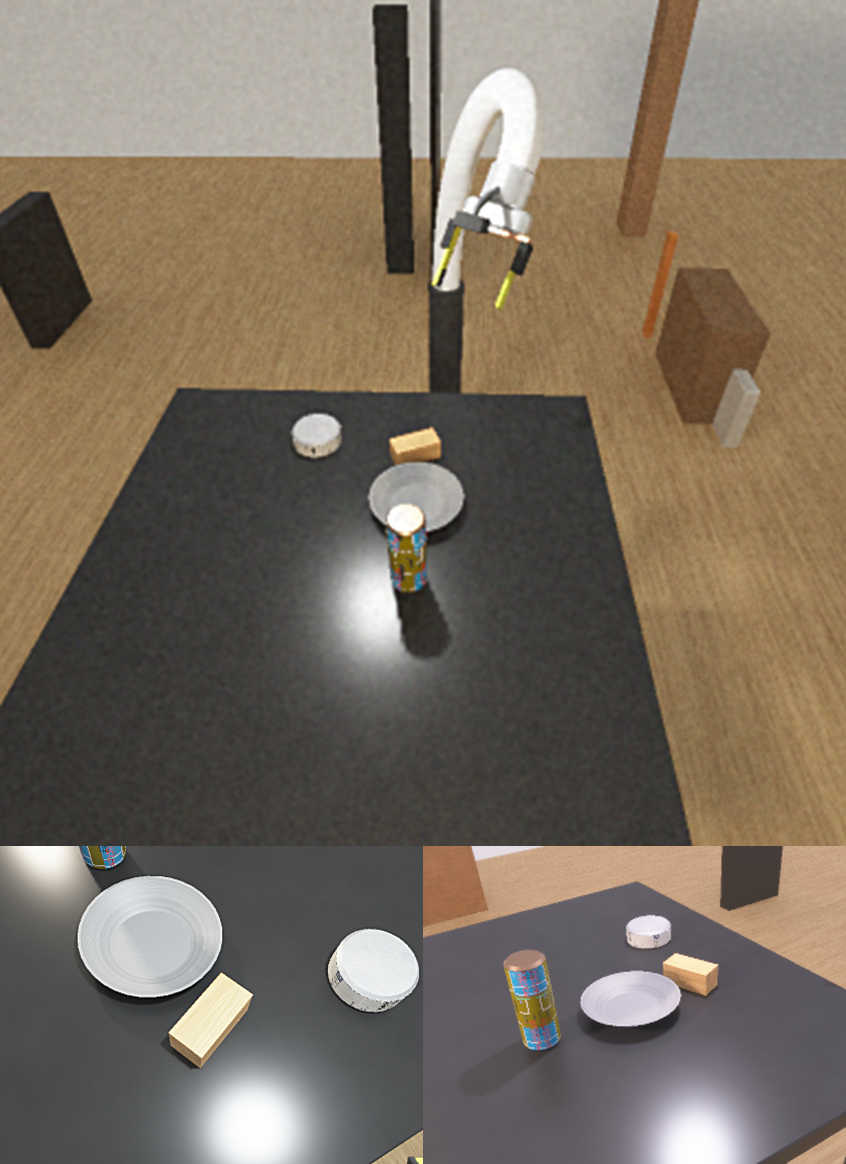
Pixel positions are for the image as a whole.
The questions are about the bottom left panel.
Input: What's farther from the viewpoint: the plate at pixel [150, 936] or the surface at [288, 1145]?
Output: the plate at pixel [150, 936]
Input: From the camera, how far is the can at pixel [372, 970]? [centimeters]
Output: 38.9 centimeters
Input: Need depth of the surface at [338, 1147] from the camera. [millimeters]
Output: 351 millimeters
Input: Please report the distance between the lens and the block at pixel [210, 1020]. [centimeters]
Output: 35.6 centimeters
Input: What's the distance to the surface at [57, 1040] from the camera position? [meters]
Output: 0.378 meters
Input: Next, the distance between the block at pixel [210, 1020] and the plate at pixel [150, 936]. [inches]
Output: 5.3 inches
